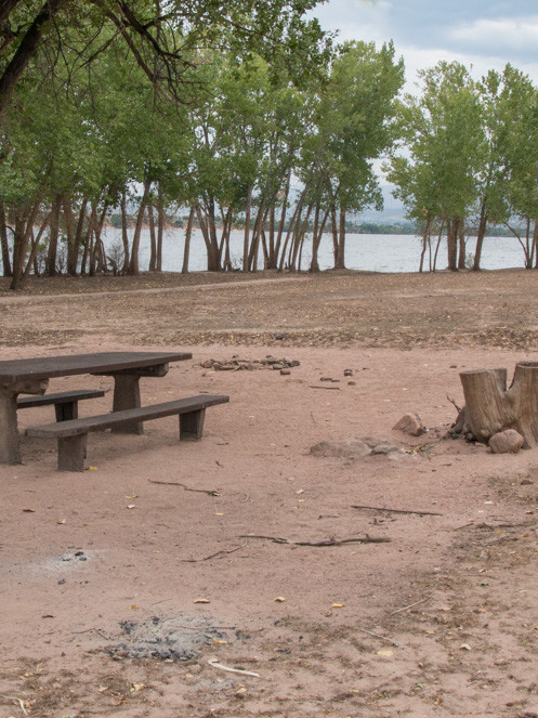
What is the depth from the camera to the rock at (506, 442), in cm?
689.5
